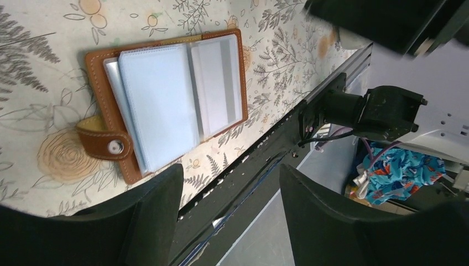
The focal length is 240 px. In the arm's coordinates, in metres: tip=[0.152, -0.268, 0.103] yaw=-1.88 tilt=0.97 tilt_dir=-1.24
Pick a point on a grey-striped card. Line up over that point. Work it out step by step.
Grey-striped card: pixel (218, 77)
Where the gripper would land: (160, 135)
Offset right in the picture ≈ 0.071 m
Offset up in the picture ≈ 0.041 m
Picture right, in the arm's axes = (cos(yaw), sin(yaw)) = (cos(-1.88), sin(-1.88)) = (-0.304, -0.953)
Picture up, in the arm's axes = (-sin(yaw), cos(yaw)) = (0.953, -0.304)
Move = offset right × picture right + offset up × picture up = 0.071 × (-0.304, -0.953) + 0.041 × (0.953, -0.304) = (0.017, -0.080) m
New position = tip + move = (0.152, -0.268) + (0.017, -0.080) = (0.169, -0.348) m
Length of the move = √(0.017² + (-0.080)²) = 0.082 m
Lined up before moving (within 0.02 m)? 0.082 ≥ 0.02, so no
